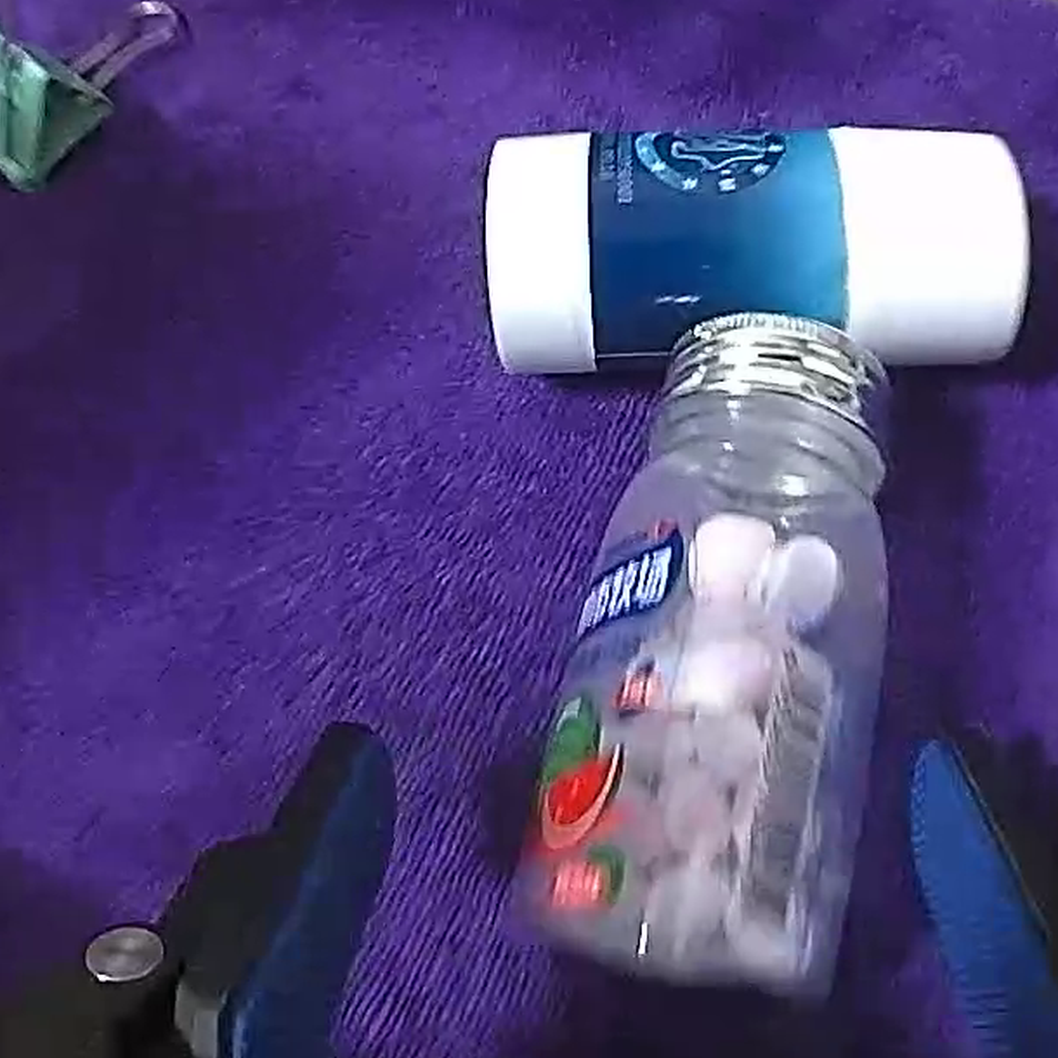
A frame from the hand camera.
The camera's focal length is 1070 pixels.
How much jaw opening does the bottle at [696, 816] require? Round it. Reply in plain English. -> It measures about 3cm.
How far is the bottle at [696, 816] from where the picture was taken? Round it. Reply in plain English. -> The depth is 10cm.
